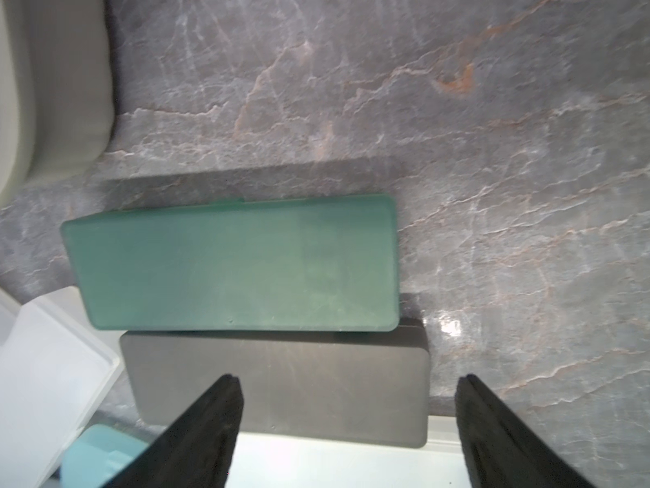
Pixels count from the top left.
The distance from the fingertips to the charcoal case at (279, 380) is 0.084 metres.
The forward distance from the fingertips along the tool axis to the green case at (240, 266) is 0.063 metres.
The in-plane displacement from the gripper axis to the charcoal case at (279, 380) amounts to 0.040 metres left and 0.056 metres down.
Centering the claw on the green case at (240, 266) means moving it 0.057 metres left and 0.009 metres up.
